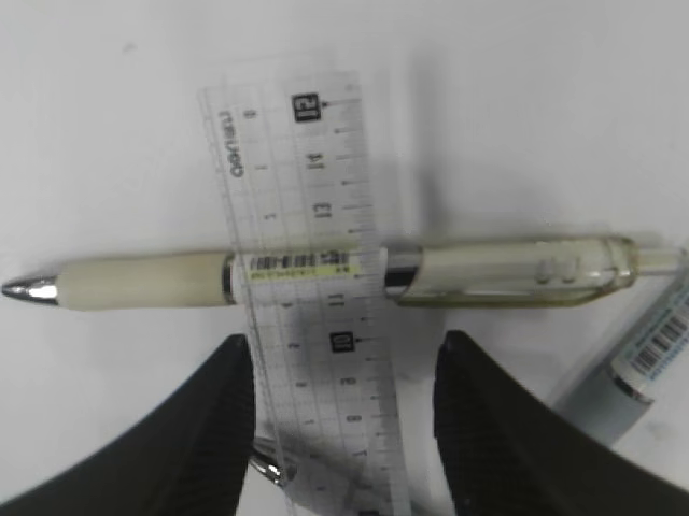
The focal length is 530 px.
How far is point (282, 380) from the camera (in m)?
0.118
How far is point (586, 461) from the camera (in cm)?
7.1
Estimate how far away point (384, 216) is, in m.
0.114
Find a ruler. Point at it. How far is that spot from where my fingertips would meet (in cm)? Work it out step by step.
Where the fingertips would meet: pixel (341, 348), depth: about 12.1 cm
Ruler: pixel (285, 139), depth: about 9.9 cm
Ahead = object depth - fingertip depth = 9.9 - 12.1 = -2.2 cm
Right of the fingertips: about -1.0 cm
Down from the fingertips: about -4.4 cm
Distance = sqrt(ahead^2 + right^2 + down^2) = sqrt((-2.2)^2 + (-1.0)^2 + (-4.4)^2) = 5.0 cm
